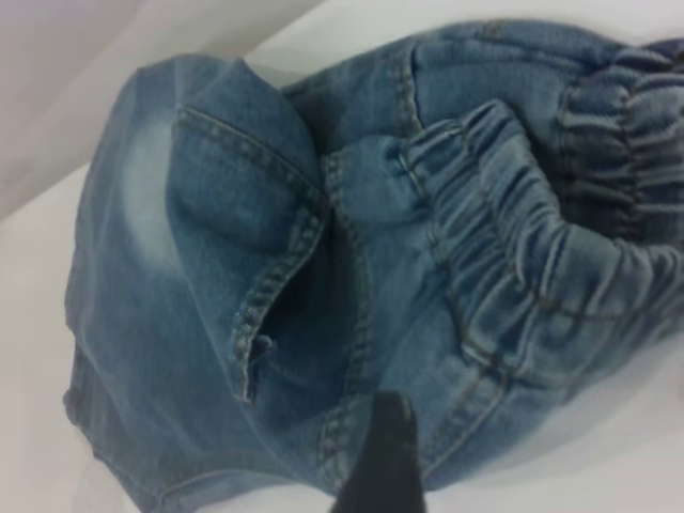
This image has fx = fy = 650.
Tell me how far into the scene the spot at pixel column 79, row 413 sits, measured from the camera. About 20.6 inches from the camera.
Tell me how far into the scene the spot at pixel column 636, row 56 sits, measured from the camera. About 8.0 inches from the camera.
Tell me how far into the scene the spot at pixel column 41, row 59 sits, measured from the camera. About 20.3 inches from the camera.
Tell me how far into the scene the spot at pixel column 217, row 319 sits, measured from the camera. About 10.8 inches from the camera.
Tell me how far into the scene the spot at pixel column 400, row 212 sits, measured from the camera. About 10.3 inches from the camera.
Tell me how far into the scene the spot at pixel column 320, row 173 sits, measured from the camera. About 11.9 inches from the camera.
